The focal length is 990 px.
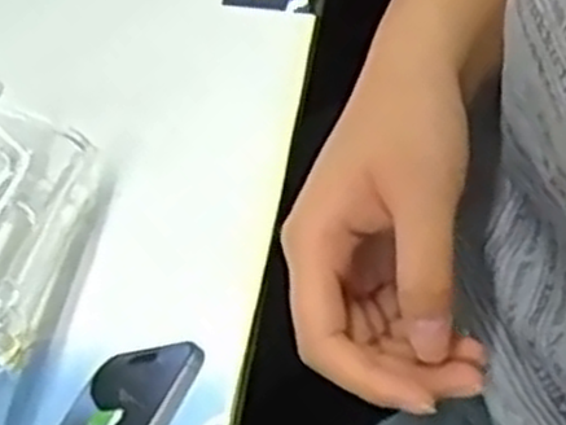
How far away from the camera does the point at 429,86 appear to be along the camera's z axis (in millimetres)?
344

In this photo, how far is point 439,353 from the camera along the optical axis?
33.0cm

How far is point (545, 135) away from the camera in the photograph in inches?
13.52

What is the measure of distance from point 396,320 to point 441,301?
65 millimetres

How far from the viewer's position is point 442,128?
0.339 m

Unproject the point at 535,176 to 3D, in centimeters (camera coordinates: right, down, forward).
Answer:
(9.6, -1.3, 37.4)

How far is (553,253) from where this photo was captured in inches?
15.89

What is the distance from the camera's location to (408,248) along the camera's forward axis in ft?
1.061

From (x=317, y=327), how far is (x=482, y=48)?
132 mm

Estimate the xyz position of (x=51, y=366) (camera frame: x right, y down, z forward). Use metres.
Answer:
(-0.081, 0.054, 0.346)

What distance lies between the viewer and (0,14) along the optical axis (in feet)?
1.405

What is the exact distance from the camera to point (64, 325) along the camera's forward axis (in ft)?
1.154

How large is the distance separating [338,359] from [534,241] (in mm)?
132

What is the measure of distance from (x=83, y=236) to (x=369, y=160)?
0.113m

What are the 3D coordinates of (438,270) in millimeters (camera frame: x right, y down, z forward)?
(50, 19, 319)

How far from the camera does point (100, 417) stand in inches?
13.17

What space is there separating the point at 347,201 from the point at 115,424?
0.357 ft
